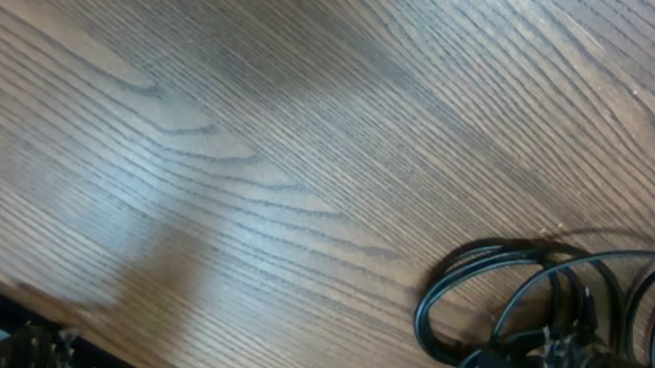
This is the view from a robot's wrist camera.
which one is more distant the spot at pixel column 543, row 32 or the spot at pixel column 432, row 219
The spot at pixel column 432, row 219 sits farther back.
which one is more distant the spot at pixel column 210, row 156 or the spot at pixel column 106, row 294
The spot at pixel column 106, row 294 sits farther back.
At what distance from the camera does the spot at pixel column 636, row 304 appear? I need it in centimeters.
Maybe 34.1 cm.
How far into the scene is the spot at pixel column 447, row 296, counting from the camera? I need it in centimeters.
Maybe 34.7 cm.
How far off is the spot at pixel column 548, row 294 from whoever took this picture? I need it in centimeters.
Close to 34.4 cm.
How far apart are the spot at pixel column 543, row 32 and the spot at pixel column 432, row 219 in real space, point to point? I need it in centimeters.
12.3 cm
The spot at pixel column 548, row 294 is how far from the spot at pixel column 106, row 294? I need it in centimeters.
Around 30.2 cm.
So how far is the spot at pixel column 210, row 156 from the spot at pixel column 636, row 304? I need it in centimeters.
My estimate is 29.1 cm.
